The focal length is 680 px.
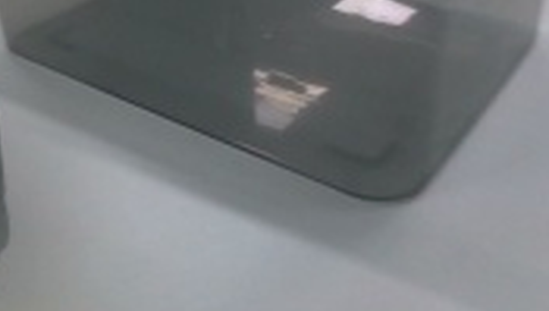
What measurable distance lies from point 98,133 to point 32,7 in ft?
0.237

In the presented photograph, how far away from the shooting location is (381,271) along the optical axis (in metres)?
0.216

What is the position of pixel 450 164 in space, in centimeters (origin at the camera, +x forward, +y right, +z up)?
(25.6, 6.5, -0.3)

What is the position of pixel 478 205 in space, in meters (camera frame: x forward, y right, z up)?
(0.238, 0.070, -0.017)

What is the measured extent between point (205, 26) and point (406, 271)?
4.21 inches

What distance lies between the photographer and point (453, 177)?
0.822 ft

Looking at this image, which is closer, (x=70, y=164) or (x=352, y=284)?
(x=352, y=284)

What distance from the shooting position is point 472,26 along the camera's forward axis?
224 mm

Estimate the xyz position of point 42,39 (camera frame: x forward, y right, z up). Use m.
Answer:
(0.309, -0.107, 0.054)

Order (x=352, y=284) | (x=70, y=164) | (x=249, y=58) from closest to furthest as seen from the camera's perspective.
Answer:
(x=352, y=284), (x=249, y=58), (x=70, y=164)

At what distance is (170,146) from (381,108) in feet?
0.299

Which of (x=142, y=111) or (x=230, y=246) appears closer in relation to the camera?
(x=230, y=246)

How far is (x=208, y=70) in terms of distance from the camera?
25.3 cm

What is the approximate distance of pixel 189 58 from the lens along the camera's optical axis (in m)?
0.256

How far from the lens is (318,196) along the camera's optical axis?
0.802ft

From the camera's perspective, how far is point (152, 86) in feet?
0.909

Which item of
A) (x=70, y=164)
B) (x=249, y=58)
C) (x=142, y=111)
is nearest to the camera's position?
(x=249, y=58)

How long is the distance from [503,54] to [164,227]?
15.4 cm

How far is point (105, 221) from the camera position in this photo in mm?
237

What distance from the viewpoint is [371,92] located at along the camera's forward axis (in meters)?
0.215

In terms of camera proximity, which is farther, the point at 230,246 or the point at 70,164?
the point at 70,164

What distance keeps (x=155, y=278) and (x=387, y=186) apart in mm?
83

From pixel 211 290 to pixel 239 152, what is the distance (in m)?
0.067
